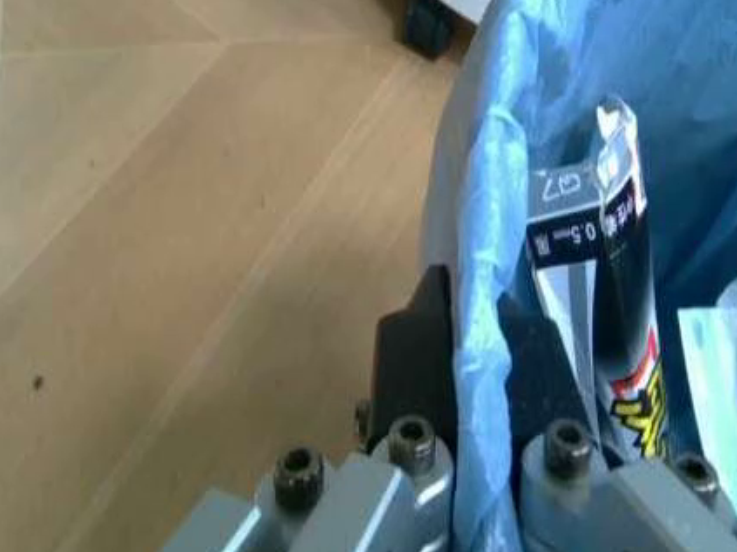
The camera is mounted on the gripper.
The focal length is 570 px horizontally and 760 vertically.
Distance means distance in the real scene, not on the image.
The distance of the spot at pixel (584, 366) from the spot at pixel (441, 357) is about 2.9 inches.
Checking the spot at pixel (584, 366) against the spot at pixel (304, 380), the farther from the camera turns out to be the spot at pixel (304, 380).
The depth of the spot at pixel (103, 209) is 19.0 inches.
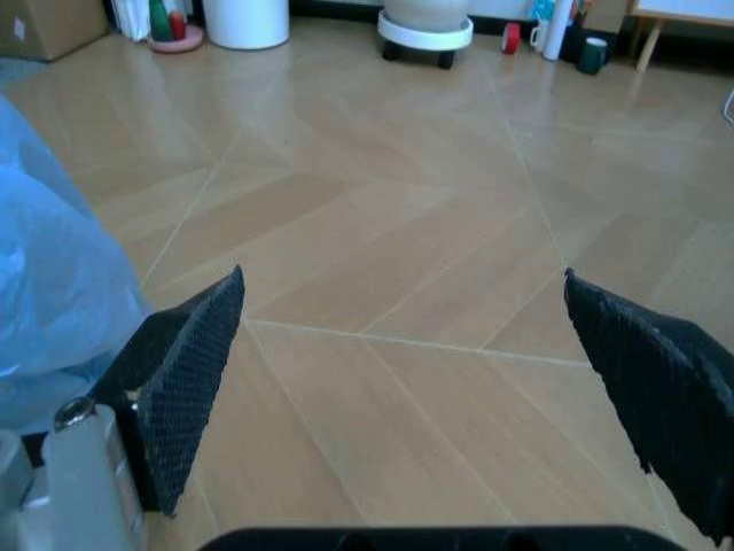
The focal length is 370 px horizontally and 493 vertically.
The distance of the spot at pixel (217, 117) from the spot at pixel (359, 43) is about 31.8 inches.
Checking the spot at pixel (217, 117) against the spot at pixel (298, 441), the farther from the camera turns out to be the spot at pixel (217, 117).
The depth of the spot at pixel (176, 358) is 3.0 inches.
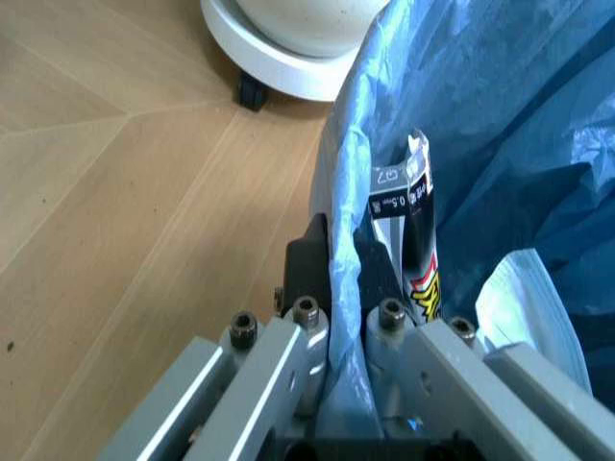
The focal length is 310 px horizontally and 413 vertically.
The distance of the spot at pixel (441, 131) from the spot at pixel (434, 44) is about 1.8 inches.
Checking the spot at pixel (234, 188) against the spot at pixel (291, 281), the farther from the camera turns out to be the spot at pixel (234, 188).
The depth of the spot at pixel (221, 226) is 18.5 inches.
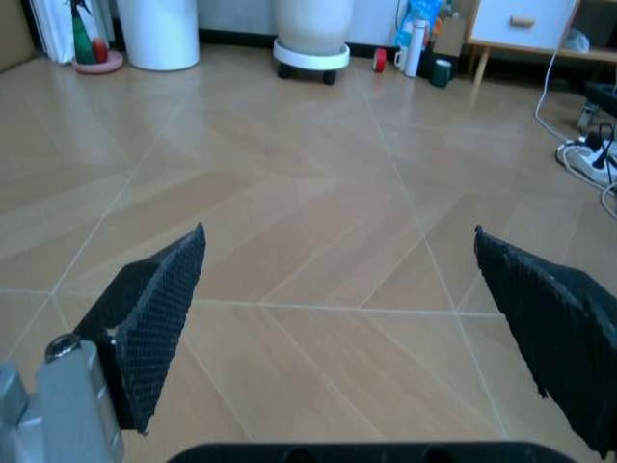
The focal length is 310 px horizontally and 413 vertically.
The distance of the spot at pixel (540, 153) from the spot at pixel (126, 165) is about 59.5 inches.
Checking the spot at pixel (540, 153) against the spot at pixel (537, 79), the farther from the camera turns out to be the spot at pixel (537, 79).
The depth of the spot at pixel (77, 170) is 34.8 inches.
